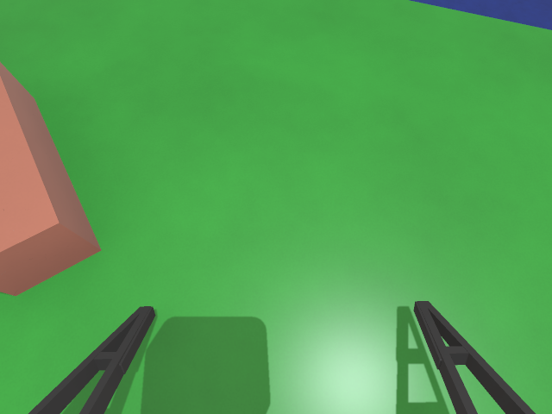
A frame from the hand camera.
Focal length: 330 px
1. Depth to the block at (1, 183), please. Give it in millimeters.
134 mm.
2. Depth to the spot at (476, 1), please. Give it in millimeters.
1622 mm.
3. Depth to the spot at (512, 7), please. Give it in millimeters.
1596 mm.
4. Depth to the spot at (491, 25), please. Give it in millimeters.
214 mm.
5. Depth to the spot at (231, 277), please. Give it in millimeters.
145 mm.
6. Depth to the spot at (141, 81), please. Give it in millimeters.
198 mm.
